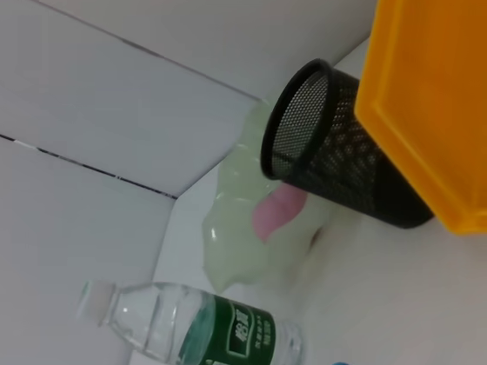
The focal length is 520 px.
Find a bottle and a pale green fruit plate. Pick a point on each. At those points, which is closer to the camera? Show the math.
Bottle: at (190, 328), depth ~ 39.4 cm
Pale green fruit plate: at (239, 219), depth ~ 57.2 cm
Comparison: 39.4 < 57.2
Closer: bottle
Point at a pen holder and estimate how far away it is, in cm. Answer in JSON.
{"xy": [330, 160], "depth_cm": 31.4}
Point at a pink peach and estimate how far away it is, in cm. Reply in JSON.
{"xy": [278, 212], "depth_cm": 45.1}
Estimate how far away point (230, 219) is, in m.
0.574
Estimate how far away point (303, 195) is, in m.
0.456
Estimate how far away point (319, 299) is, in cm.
42.8
